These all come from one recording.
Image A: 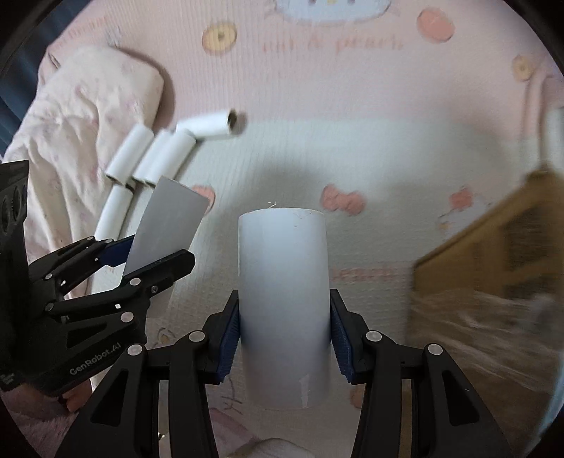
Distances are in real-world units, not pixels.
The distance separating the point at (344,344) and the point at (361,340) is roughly 8 millimeters.
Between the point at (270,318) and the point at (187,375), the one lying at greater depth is the point at (270,318).
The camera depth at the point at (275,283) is 94 millimeters.
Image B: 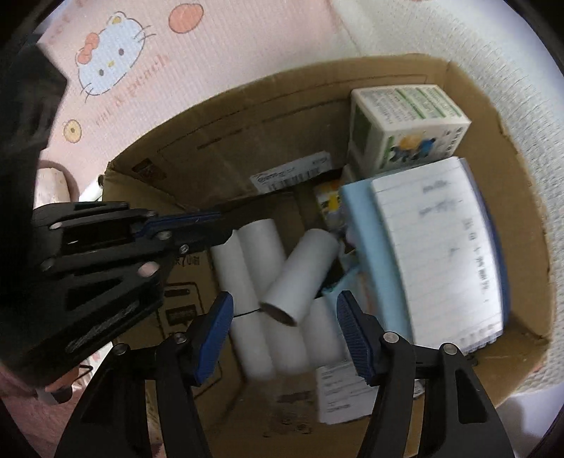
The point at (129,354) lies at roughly 64 millimeters from the camera.
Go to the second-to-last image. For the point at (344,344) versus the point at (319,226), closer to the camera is the point at (344,344).
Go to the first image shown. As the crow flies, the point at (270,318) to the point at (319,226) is 50 millimeters.
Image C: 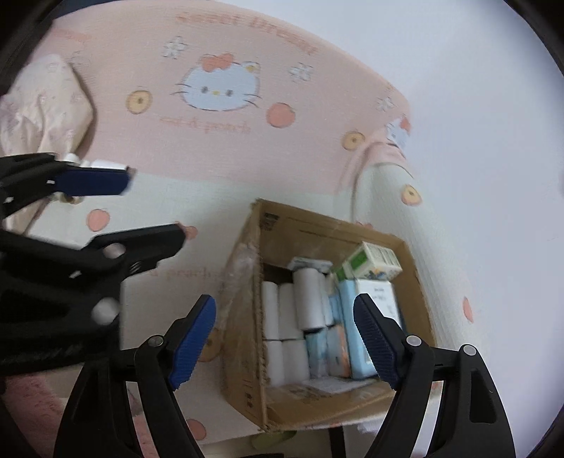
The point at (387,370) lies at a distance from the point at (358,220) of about 477 millimeters.
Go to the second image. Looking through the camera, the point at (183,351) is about 69 millimeters away.
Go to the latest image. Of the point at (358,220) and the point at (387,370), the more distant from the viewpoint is the point at (358,220).
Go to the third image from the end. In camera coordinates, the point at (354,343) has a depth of 75 millimeters.
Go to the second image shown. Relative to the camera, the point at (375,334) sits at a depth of 77 millimeters.
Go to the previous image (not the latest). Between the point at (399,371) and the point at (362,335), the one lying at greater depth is the point at (362,335).
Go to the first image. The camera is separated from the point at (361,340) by 76 millimeters.
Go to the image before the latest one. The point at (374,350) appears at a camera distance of 69 millimeters.
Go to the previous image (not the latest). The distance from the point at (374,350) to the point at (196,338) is 72 millimeters.
